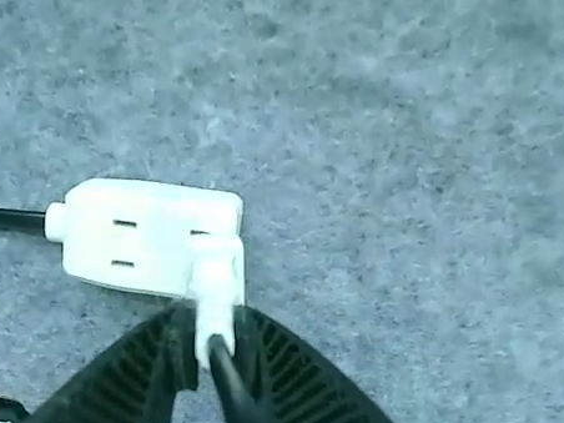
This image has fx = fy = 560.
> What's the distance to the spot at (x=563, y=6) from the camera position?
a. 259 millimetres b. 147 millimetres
b.
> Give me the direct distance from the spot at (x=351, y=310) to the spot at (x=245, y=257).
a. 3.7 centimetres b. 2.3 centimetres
a.
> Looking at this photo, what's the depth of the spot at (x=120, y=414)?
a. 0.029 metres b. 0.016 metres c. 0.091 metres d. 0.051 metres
c.
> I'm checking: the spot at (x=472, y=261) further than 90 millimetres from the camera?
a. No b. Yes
b.
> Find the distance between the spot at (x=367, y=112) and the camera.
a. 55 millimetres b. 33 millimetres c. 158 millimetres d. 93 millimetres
c.
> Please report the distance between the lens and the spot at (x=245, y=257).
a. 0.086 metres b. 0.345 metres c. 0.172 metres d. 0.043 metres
c.
